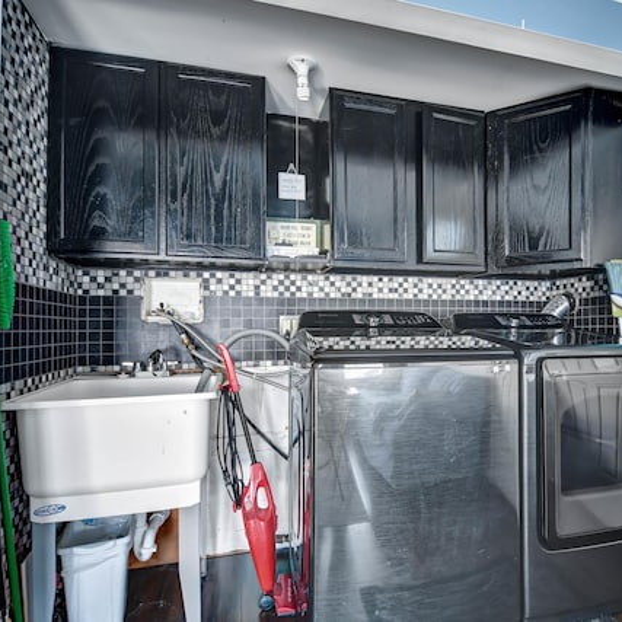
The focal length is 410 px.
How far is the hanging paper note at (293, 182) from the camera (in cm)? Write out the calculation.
Edges: (291, 163), (291, 200)
Real size ~ 21.2 cm
Size in the image = 200 - 163 = 37 px
Depth = focal length * real size / size in the image = 410 * 21.2 / 37 = 234.9 cm
